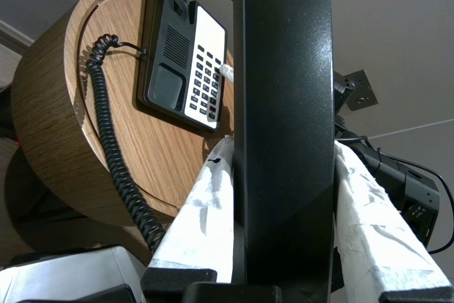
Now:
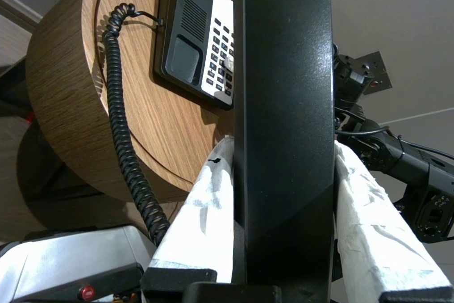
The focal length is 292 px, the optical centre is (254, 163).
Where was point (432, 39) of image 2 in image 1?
[413, 58]
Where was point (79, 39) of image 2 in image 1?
[61, 71]
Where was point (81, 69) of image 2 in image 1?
[64, 101]
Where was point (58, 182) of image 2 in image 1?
[46, 203]
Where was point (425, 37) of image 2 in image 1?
[407, 56]
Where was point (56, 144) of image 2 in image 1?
[40, 171]
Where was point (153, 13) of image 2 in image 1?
[136, 42]
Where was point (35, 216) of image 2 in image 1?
[23, 239]
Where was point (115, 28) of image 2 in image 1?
[99, 57]
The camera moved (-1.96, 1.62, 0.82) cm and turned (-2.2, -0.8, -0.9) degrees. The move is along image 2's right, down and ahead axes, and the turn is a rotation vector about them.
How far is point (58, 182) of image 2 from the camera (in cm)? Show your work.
Match in image 1: (46, 203)
Lens distortion: small
Corrected for the turn = (46, 203) rotated by (2.2, 0.8, 0.9) degrees = (52, 188)
Shift in x = 52 − 58 = -6 px, too small to triangulate
Estimated depth ≈ 71.6 cm
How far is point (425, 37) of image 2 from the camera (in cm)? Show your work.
Match in image 1: (407, 56)
Lens distortion: small
Corrected for the turn = (407, 56) rotated by (2.2, 0.8, 0.9) degrees = (416, 45)
Shift in x = 416 − 425 = -9 px, too small to triangulate
Estimated depth ≈ 74.0 cm
